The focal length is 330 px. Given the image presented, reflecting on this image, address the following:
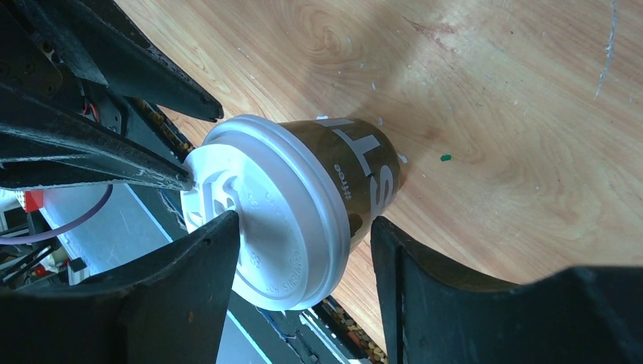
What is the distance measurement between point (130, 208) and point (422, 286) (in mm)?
487

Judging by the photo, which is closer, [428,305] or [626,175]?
[428,305]

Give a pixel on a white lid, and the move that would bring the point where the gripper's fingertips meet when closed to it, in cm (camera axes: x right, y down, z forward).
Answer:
(280, 221), offset (-0.8, -0.3, -3.1)

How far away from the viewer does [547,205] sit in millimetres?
159

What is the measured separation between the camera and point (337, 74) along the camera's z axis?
0.20 meters

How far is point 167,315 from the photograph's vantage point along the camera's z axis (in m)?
0.08

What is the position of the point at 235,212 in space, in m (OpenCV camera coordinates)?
(-0.035, 0.014, 0.137)

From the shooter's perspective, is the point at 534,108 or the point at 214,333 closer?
the point at 214,333

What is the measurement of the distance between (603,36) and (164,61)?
0.18m

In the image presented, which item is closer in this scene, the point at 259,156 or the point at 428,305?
the point at 428,305

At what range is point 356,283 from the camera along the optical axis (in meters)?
0.25

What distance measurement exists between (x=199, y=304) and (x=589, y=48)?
17.7 cm

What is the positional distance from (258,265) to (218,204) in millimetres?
31

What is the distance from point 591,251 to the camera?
154mm

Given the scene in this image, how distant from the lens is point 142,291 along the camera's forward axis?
0.07 m

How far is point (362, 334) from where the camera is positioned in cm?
29.0

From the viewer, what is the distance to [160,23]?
0.29m

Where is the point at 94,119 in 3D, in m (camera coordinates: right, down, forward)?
(-0.293, -0.079, 0.422)
